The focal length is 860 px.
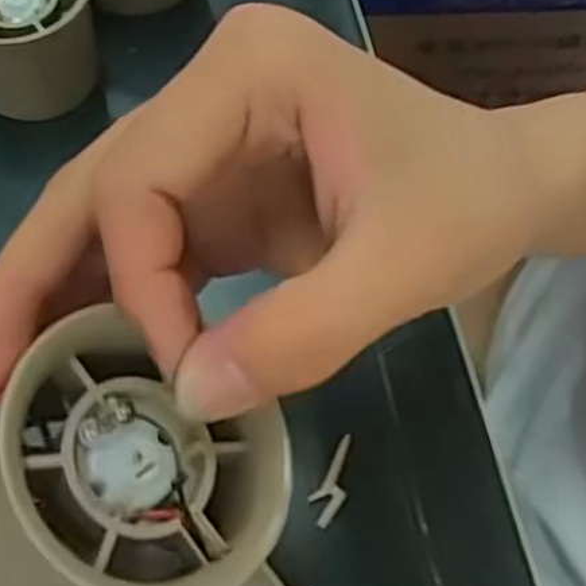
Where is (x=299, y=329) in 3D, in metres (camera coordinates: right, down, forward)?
(0.001, 0.006, 0.158)

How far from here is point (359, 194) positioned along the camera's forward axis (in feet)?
0.539

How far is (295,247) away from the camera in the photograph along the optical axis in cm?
20.6

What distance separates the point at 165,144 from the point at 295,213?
0.051 meters

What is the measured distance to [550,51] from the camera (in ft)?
1.901

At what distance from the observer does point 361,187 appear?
165mm

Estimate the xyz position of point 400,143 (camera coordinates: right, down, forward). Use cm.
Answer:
(2.1, -2.9, 16.7)

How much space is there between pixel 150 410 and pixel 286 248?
53mm

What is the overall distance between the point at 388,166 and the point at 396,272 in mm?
21

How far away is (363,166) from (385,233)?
1.4cm

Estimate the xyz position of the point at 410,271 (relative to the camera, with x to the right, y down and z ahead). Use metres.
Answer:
(0.022, -0.004, 0.167)

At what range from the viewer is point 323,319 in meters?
0.158

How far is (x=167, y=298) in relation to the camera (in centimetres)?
16.0

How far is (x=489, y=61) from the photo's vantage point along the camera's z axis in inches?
23.07

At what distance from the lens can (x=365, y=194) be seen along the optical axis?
0.539 ft

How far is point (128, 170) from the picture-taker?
155 mm
